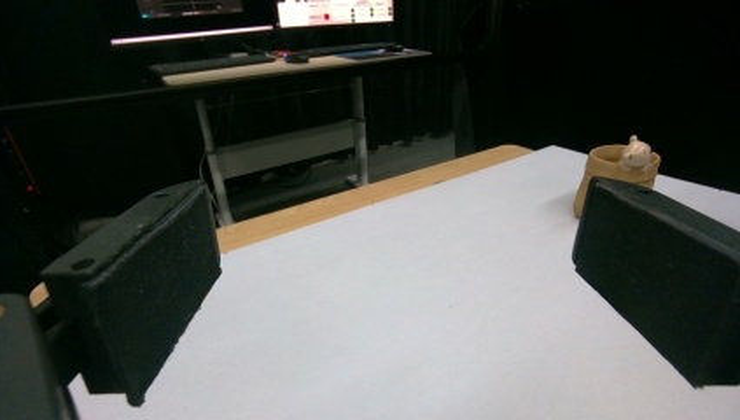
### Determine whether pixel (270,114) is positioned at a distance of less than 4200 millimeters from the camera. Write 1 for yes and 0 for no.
1

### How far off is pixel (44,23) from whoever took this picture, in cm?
about 145.1 centimeters

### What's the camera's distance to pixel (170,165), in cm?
about 170.5 centimeters

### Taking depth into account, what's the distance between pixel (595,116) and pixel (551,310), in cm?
about 92.9 centimeters

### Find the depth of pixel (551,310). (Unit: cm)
about 33.0 centimeters

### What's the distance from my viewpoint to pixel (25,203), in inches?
about 58.9 inches

